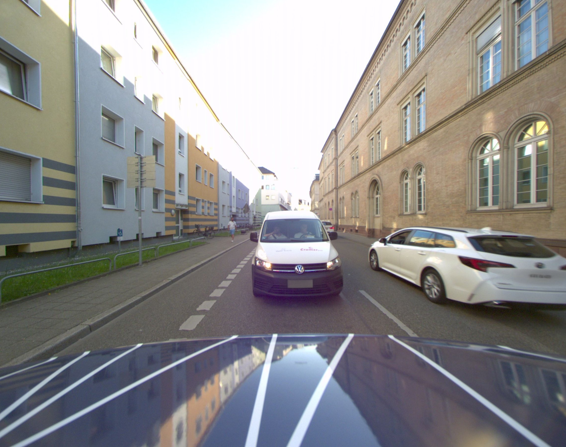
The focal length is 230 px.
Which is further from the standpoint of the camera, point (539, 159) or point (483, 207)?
point (483, 207)

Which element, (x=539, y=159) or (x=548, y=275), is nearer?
(x=548, y=275)

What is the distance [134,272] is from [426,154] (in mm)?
13680

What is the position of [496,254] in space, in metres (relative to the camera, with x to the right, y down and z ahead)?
(3.08, 0.45, 3.37)

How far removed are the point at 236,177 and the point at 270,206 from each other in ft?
117

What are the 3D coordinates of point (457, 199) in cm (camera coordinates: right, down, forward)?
(720, -100, 961)

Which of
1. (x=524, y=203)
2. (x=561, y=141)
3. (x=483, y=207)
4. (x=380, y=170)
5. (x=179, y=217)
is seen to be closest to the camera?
(x=561, y=141)

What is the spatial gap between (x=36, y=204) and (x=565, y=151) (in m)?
14.4

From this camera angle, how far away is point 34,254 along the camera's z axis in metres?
6.25

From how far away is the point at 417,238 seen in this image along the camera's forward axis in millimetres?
5271

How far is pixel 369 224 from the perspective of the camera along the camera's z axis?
19.6m

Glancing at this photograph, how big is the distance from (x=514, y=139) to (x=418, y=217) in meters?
5.41

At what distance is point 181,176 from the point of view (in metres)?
15.9

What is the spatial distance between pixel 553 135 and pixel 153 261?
12590 mm

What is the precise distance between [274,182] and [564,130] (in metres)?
61.7

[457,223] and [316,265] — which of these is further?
[457,223]

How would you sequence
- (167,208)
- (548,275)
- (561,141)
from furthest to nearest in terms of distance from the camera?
(167,208)
(561,141)
(548,275)

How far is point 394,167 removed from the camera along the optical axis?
14987mm

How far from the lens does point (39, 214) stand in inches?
252

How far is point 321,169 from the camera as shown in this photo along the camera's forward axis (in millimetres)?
50844

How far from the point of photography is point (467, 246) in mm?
3890

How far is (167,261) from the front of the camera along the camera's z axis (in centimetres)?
846

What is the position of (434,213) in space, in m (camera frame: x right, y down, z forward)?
(7.19, -0.46, 10.98)
